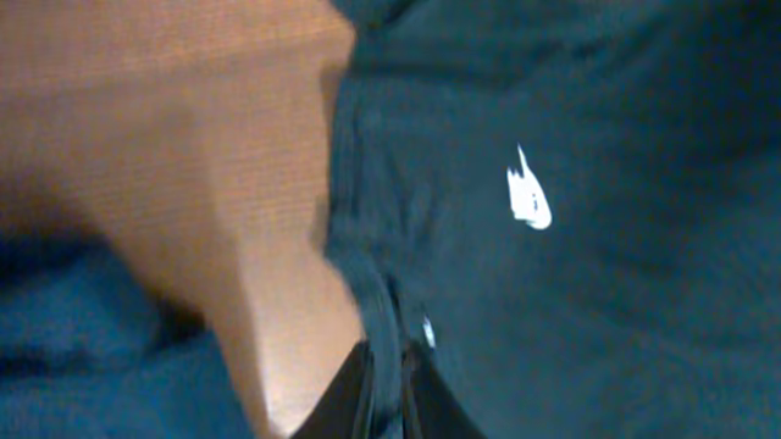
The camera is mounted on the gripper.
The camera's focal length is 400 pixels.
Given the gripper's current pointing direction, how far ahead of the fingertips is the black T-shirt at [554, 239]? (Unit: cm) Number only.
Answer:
16.2
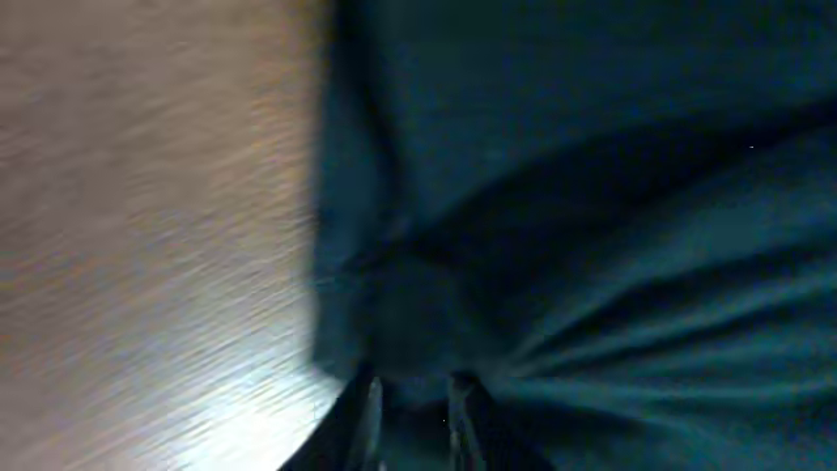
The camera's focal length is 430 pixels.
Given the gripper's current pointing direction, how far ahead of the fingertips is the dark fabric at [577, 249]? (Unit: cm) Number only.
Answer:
2.5
